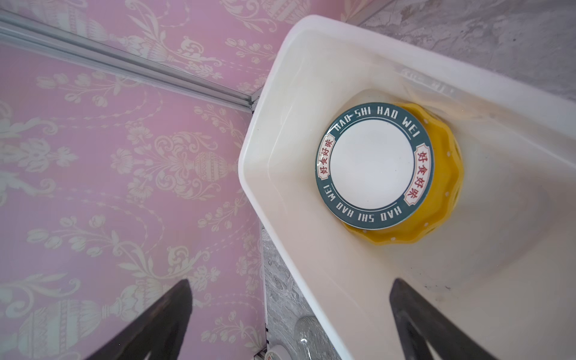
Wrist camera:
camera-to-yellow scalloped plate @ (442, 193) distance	10.0 inches
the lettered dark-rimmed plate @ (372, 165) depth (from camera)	12.5 inches
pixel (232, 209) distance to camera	23.8 inches
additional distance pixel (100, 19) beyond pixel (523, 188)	5.8 inches
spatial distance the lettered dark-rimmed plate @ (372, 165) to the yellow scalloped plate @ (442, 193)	3.8 inches
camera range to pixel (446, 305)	10.6 inches
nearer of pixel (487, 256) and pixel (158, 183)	pixel (487, 256)
